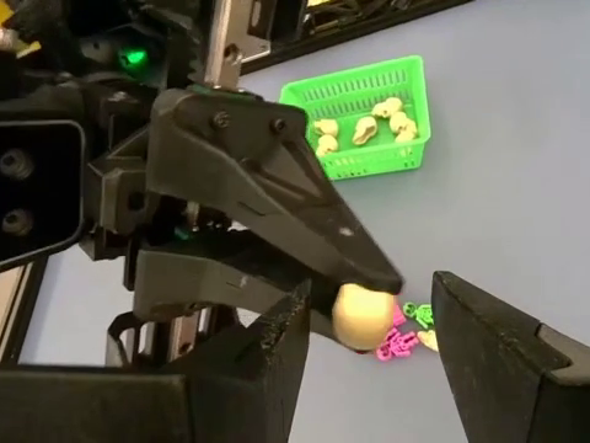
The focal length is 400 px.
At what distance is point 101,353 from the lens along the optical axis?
17.27 inches

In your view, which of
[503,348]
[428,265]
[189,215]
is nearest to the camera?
[503,348]

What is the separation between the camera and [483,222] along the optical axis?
344mm

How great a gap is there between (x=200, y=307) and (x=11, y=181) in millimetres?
68

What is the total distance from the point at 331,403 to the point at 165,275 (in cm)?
24.0

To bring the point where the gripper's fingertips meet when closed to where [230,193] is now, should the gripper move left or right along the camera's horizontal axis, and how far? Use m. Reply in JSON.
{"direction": "left", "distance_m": 0.037}

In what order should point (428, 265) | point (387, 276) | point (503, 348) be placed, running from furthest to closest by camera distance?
point (428, 265) > point (387, 276) > point (503, 348)

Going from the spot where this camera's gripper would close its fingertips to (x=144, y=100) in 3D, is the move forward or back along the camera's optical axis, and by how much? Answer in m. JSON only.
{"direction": "forward", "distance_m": 0.034}

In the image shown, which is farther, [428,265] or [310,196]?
[428,265]

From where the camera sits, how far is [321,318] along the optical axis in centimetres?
10.4

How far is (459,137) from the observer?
397 mm

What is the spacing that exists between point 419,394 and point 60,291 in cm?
43.9

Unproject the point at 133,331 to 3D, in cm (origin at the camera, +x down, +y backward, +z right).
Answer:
(4.6, -17.0, -6.7)

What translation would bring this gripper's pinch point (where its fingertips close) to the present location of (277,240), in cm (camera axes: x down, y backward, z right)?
(-1.5, -0.1, -2.4)

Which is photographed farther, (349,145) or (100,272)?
(100,272)

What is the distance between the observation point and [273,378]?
6.2 cm

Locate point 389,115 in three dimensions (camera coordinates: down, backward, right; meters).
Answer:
(-0.115, -0.424, 0.102)

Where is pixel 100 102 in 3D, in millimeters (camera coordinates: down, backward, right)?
(-38, -134, -63)

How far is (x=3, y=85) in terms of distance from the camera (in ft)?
0.392

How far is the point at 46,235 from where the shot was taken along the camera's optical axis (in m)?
0.134

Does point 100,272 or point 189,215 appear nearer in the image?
point 189,215

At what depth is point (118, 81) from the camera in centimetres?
15.1

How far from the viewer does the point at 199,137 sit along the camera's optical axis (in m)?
0.116

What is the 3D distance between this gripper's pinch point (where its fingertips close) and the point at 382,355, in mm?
232

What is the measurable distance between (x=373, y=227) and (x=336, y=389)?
0.152 m

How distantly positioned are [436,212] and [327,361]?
0.553 feet

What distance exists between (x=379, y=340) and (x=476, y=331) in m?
0.029
